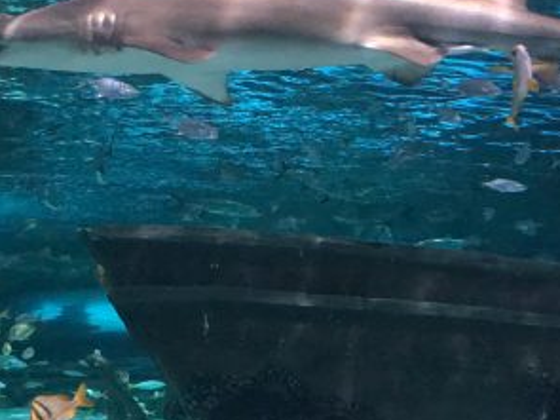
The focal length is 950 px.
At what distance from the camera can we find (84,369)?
31222 mm

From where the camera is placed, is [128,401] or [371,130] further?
[371,130]

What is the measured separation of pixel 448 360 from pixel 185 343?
2.67 metres

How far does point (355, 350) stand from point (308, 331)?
20.1 inches

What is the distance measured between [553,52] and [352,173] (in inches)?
1091

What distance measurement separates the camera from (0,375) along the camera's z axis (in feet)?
102

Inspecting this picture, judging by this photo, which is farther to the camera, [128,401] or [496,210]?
[496,210]

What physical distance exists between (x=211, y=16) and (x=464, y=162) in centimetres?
2579

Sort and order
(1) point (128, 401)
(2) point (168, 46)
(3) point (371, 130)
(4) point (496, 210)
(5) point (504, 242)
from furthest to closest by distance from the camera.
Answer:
(5) point (504, 242) > (4) point (496, 210) > (3) point (371, 130) > (1) point (128, 401) > (2) point (168, 46)

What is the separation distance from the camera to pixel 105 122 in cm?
2495

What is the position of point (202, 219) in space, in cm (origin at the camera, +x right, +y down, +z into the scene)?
(-359, 45, 4371)

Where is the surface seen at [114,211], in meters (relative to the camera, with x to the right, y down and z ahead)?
(-6.85, 0.08, 39.15)

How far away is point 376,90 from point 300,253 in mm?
13306

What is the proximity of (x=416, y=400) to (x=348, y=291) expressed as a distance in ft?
4.20

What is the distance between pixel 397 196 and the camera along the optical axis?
3822cm

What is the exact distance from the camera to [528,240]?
46599 mm

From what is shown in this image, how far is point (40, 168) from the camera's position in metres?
30.1

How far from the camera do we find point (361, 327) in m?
9.51

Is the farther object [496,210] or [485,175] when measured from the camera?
[496,210]

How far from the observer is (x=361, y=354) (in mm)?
9503

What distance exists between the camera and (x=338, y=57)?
6156 mm

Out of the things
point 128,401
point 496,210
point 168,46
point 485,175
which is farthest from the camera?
point 496,210

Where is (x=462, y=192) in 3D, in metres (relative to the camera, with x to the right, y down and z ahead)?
(6.89, -0.62, 36.52)
